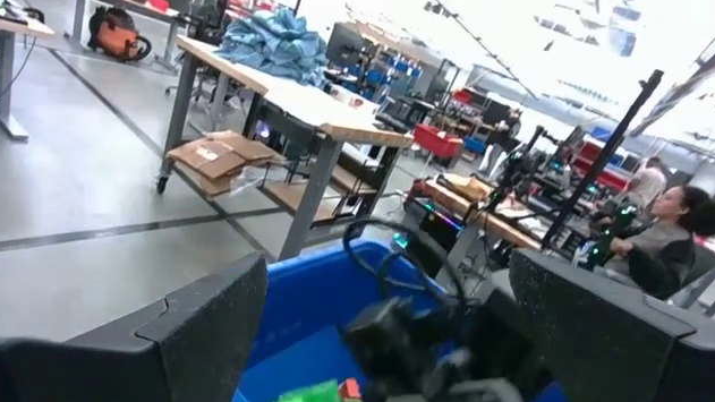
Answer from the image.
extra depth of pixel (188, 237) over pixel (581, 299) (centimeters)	207
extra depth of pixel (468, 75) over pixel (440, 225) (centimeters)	285
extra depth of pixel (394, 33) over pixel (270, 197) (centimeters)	316
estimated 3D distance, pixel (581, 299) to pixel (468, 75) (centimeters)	584
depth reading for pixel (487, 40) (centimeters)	519
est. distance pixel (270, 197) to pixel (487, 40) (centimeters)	452
